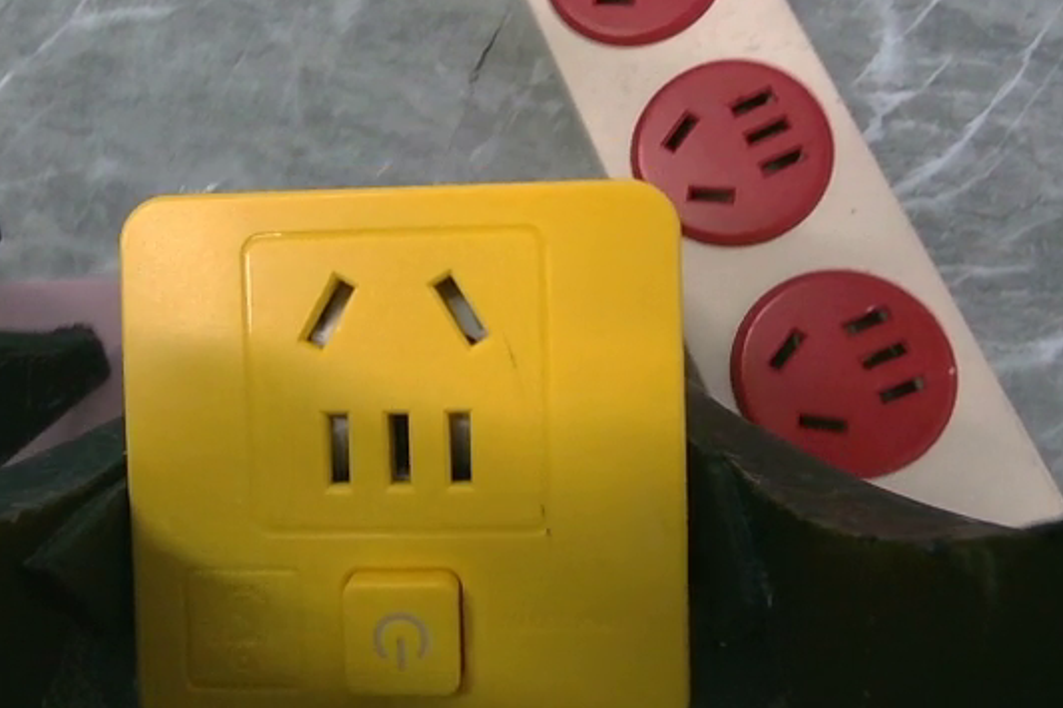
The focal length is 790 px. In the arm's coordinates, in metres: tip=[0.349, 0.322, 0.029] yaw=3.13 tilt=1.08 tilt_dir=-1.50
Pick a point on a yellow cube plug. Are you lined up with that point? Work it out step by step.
Yellow cube plug: at (403, 463)
Spot straight below the gripper: (443, 358)
Offset right in the image ≈ 0.009 m (measured in the arm's xy plane; from this camera angle, the point appears left of the landing spot)
Offset up in the image ≈ -0.016 m
Image right, in the arm's axes = (cos(yaw), sin(yaw)) = (cos(3.13), sin(3.13)) = (-1.000, 0.012)
Image up, in the arm's axes = (-sin(yaw), cos(yaw)) = (-0.012, -1.000)
Move = offset right × image right + offset up × image up = 0.009 × (-1.000, 0.012) + (-0.016) × (-0.012, -1.000) = (-0.009, 0.016) m
New position = tip + move = (0.349, 0.322) + (-0.009, 0.016) = (0.340, 0.338) m
Length of the move = √((-0.009)² + 0.016²) = 0.018 m
Lined up (within 0.02 m)? 0.018 < 0.02, so yes
